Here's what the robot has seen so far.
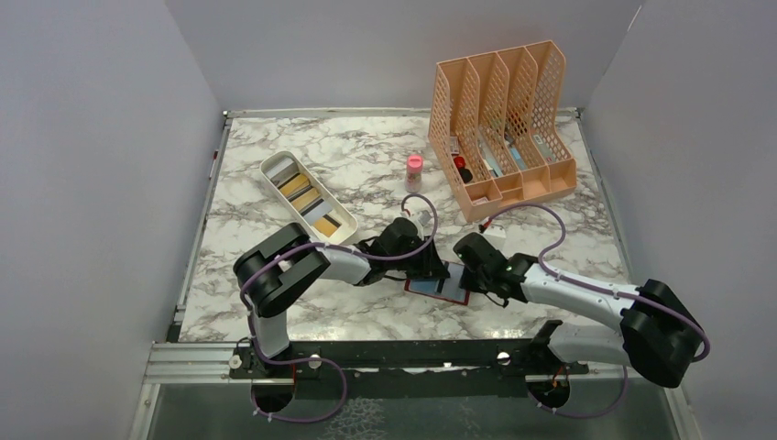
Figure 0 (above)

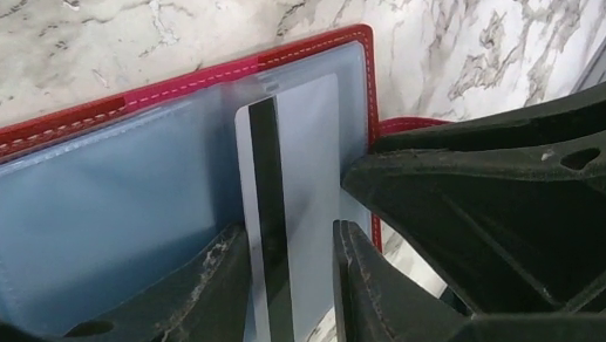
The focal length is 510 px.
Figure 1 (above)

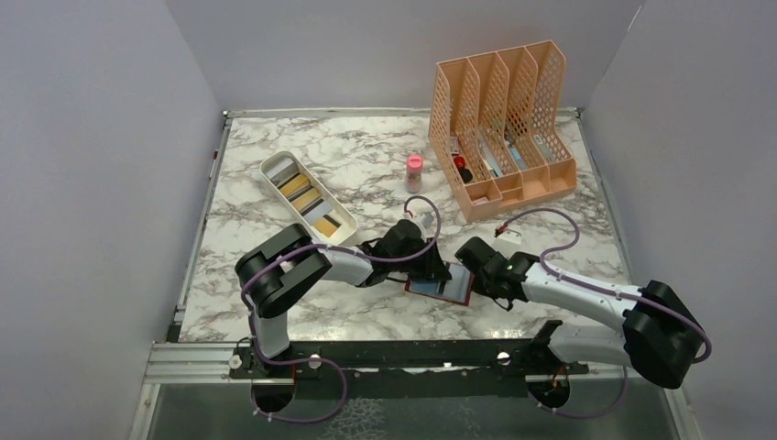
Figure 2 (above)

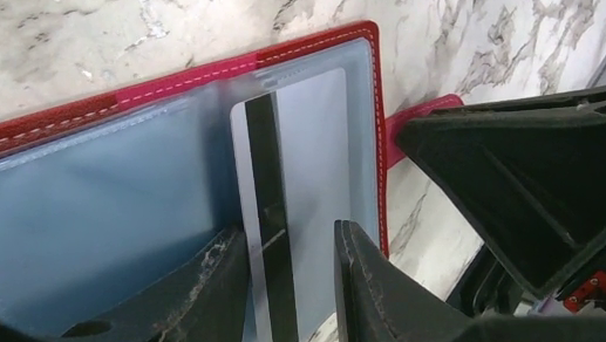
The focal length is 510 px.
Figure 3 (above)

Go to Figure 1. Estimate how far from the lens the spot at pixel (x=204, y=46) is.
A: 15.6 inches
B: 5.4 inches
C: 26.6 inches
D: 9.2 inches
B

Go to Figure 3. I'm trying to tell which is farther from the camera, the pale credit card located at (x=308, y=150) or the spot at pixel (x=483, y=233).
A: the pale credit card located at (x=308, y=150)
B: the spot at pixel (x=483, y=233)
B

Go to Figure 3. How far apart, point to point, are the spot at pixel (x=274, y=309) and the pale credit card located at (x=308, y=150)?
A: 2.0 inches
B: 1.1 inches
A

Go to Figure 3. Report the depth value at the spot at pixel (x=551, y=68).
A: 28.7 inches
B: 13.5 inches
B

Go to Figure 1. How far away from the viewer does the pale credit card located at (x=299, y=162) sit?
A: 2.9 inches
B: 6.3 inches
B

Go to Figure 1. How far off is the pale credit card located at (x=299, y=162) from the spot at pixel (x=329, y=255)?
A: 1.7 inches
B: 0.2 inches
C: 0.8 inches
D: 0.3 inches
A

